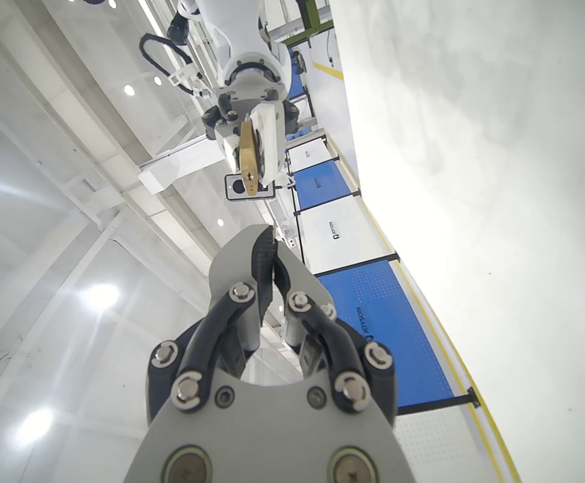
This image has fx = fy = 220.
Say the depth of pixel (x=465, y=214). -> 9.4 inches.
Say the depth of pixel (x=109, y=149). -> 111.9 inches.
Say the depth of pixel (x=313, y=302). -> 3.5 inches.
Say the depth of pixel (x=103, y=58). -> 126.2 inches.
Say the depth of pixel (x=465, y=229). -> 9.7 inches.
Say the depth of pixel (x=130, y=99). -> 141.9 inches.
